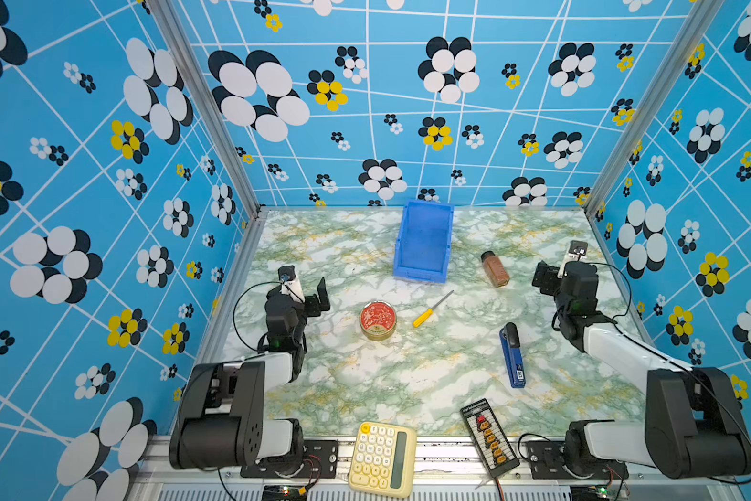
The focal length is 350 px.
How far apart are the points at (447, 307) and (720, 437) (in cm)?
62.0
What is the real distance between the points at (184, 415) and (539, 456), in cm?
68.7
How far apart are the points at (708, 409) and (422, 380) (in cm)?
54.5
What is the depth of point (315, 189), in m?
1.21
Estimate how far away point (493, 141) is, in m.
1.07
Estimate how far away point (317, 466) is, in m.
0.74
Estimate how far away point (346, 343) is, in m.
0.92
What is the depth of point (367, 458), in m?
0.73
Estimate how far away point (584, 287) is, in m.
0.67
